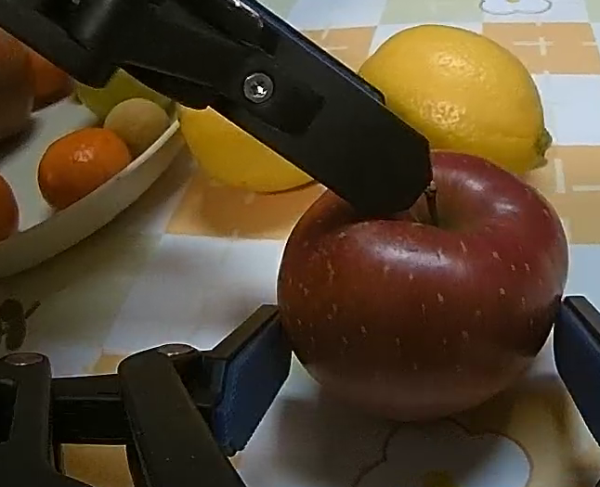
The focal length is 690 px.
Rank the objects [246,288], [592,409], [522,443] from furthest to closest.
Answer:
1. [246,288]
2. [522,443]
3. [592,409]

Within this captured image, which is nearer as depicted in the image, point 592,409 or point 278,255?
point 592,409

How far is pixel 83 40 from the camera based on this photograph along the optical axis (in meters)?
0.088

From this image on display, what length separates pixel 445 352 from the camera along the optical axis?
11.9 cm

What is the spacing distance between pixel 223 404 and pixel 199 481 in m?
0.038

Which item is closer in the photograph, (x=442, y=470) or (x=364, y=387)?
(x=364, y=387)

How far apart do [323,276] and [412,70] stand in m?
0.104

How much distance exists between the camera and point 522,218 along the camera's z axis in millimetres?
127

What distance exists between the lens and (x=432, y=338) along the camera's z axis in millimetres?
119

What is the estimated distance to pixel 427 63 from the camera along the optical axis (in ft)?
0.668

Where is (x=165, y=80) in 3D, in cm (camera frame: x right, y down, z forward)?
(-2.3, -2.6, 11.1)

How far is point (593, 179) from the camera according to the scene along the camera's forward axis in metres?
0.220

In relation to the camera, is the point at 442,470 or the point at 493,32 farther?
the point at 493,32

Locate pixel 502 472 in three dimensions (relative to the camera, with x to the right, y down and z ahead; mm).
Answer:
(45, 55, 151)

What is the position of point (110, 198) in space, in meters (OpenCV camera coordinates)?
(-0.065, -0.014, 0.232)

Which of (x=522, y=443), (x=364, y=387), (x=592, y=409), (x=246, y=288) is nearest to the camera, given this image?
(x=592, y=409)

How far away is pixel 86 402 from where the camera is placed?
97 mm

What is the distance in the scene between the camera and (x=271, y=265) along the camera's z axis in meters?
0.222

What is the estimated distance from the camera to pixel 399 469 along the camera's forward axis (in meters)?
0.159

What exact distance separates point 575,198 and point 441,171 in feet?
0.327

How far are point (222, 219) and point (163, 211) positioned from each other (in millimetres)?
26

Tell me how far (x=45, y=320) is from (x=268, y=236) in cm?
8.2

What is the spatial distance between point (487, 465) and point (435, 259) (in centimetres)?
6.3
